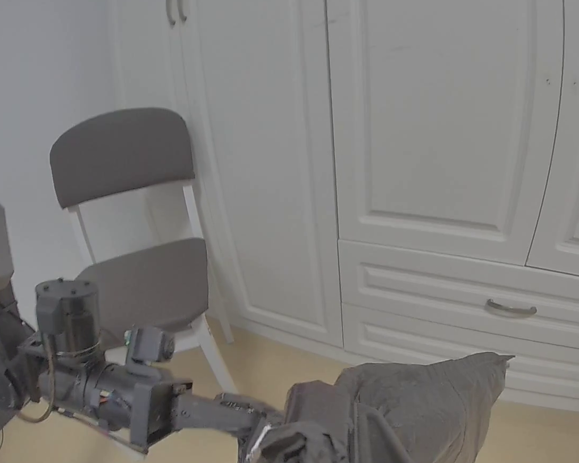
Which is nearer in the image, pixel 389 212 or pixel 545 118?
pixel 545 118

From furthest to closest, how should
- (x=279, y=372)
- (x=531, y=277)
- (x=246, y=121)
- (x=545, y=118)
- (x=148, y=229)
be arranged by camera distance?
(x=148, y=229)
(x=279, y=372)
(x=246, y=121)
(x=531, y=277)
(x=545, y=118)

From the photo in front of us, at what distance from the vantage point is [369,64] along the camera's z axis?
0.435 meters

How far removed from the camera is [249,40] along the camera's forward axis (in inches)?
21.09

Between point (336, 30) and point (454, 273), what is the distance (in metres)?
0.518

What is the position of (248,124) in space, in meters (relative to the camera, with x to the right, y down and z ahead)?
(-0.097, -0.243, 0.623)

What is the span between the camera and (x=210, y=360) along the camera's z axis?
520mm

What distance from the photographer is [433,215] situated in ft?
1.562

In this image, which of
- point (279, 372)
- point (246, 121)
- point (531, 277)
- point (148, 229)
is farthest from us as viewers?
point (148, 229)

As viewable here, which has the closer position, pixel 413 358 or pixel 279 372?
pixel 413 358

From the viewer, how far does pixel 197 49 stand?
0.614m

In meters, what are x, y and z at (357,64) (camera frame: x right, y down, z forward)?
(0.108, -0.299, 0.446)

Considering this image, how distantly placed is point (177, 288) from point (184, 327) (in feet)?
0.347

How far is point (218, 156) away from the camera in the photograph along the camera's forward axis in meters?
0.712

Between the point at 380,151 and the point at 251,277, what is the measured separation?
1.755 feet

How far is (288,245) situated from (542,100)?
2.007 feet

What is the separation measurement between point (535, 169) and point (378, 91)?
0.302m

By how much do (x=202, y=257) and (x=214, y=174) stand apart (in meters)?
0.230

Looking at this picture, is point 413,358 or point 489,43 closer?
point 489,43

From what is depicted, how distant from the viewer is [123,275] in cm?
62.0

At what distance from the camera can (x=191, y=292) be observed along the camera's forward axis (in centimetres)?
51.4

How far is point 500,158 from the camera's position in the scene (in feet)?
1.219

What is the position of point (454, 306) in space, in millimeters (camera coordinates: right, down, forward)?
(355, 159, 513)
